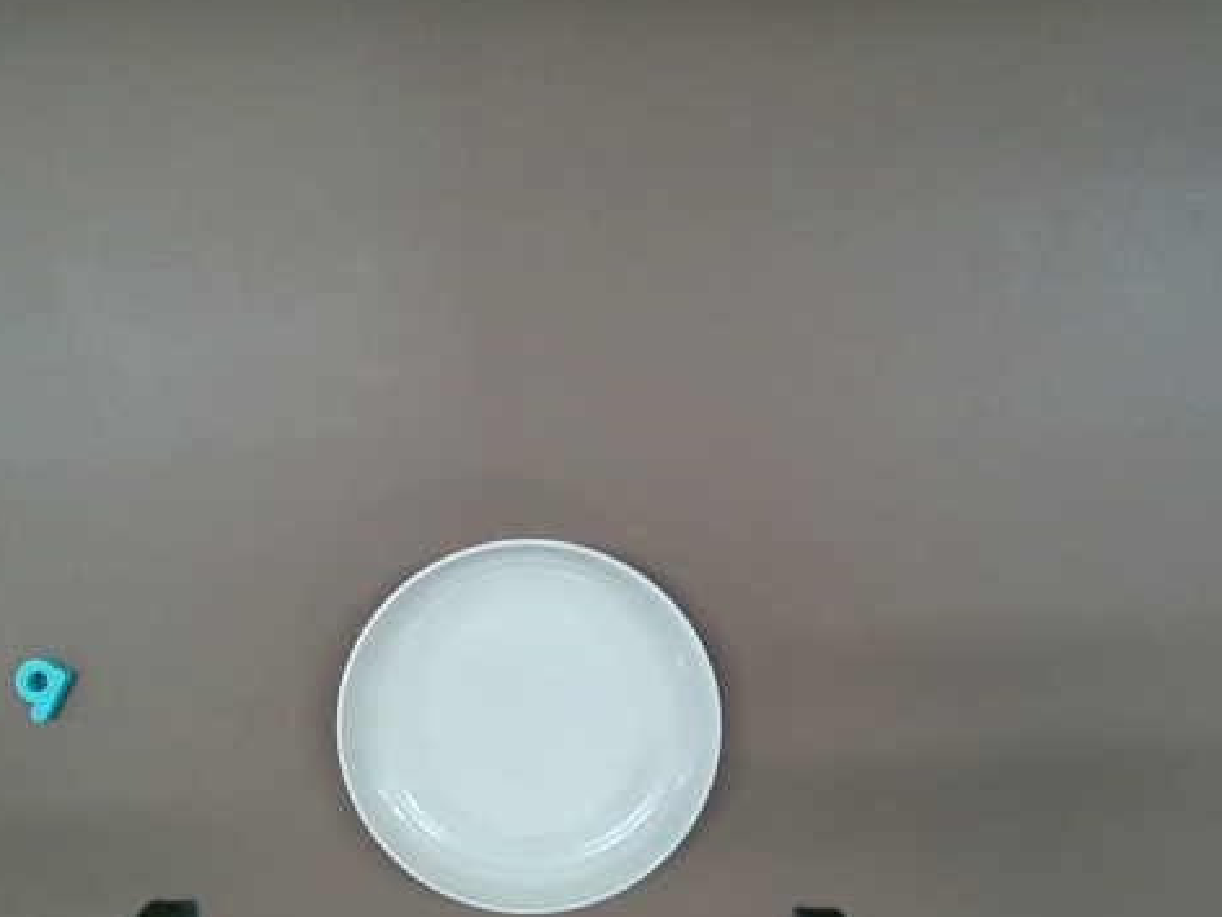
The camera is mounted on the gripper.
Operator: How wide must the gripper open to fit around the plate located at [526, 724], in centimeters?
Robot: The plate located at [526, 724]: about 19.9 cm.
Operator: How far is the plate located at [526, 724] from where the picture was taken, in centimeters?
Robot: 53.6 cm or so.
